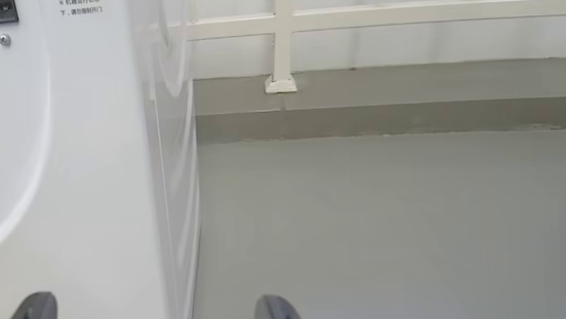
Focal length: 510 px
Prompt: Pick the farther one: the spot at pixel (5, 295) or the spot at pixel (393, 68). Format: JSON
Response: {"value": "spot at pixel (393, 68)"}

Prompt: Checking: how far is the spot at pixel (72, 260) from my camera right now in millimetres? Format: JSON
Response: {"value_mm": 408}

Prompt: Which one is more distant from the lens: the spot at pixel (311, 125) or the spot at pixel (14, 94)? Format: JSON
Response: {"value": "spot at pixel (311, 125)"}

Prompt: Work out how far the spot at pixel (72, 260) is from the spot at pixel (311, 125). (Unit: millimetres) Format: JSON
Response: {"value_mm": 786}

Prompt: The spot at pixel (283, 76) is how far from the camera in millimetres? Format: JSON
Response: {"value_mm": 1168}

